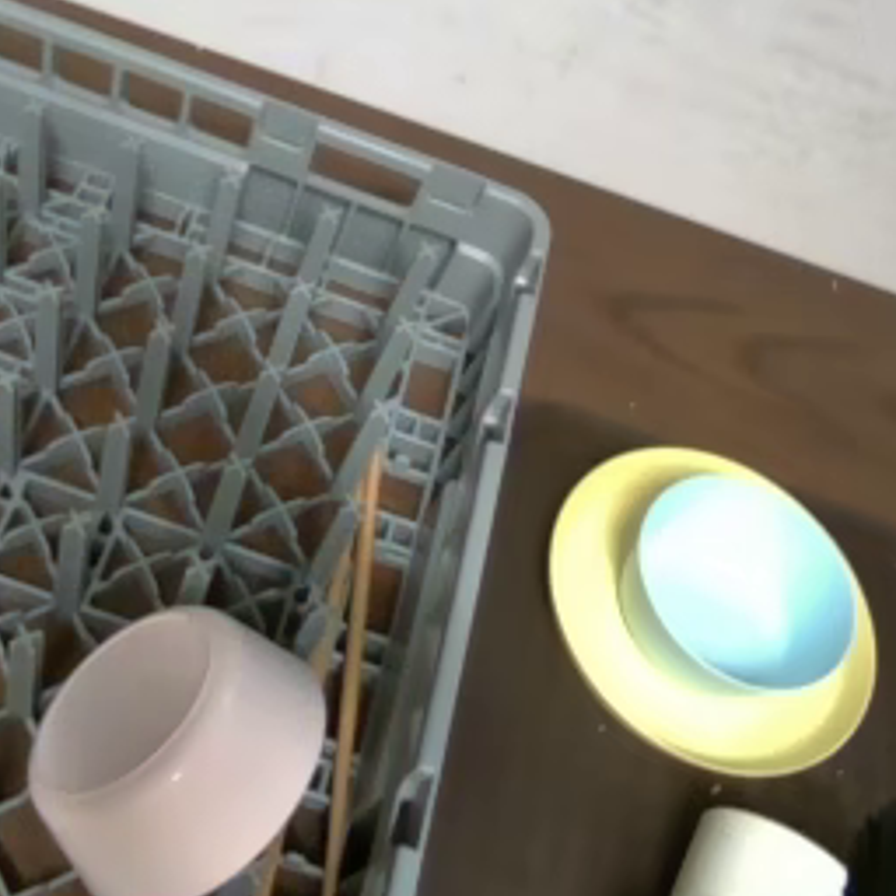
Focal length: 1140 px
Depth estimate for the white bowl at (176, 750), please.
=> 39.5 centimetres
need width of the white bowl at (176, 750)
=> 10.9 centimetres
